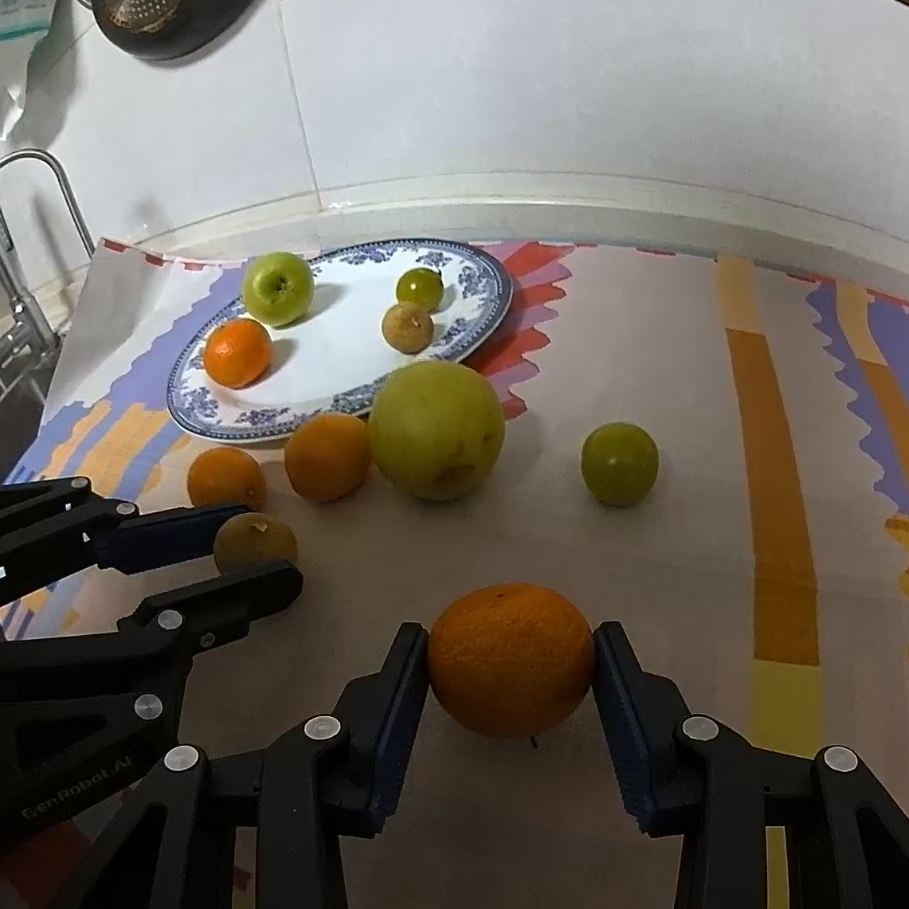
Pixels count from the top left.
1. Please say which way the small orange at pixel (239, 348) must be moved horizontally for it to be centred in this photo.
right
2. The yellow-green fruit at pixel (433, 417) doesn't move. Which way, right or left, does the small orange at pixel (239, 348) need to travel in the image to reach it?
right
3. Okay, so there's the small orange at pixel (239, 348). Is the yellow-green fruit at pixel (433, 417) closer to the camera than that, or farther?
closer
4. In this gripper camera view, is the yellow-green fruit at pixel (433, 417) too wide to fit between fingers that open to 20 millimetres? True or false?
true
